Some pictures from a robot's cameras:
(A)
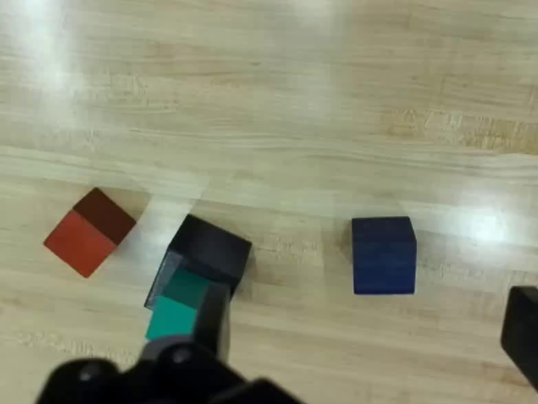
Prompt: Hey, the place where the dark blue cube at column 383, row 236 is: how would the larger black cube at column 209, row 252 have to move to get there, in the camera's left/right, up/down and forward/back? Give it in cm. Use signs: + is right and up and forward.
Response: 14.5, 1.3, -1.7

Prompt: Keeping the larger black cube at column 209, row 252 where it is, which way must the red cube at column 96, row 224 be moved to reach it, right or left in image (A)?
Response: right

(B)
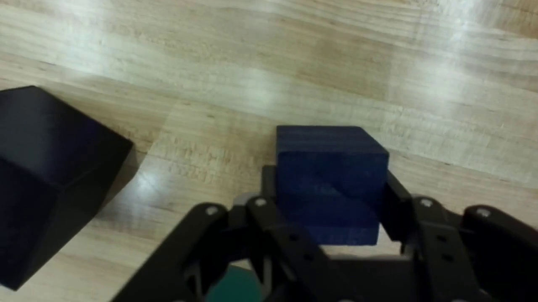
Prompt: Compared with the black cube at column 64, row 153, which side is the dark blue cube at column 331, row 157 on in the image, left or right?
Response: right

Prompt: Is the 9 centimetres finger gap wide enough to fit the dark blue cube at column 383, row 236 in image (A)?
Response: Yes.

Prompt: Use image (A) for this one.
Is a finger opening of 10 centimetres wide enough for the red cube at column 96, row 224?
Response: Yes.

